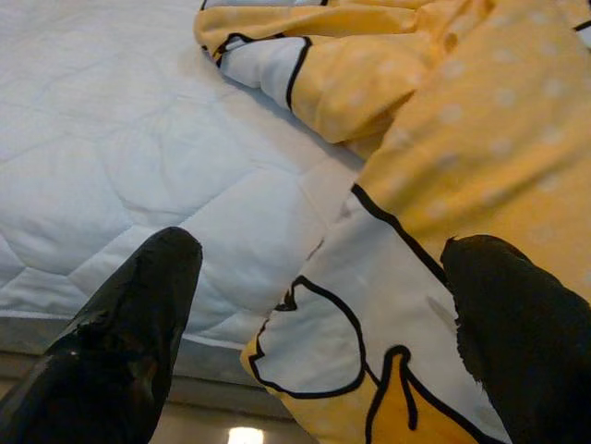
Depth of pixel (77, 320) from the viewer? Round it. 6 cm.
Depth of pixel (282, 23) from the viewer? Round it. 31 cm.
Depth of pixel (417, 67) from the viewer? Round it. 24 cm.
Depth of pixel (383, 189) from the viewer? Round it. 22 cm.
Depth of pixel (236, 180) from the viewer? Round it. 31 cm.
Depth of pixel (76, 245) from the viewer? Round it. 32 cm.
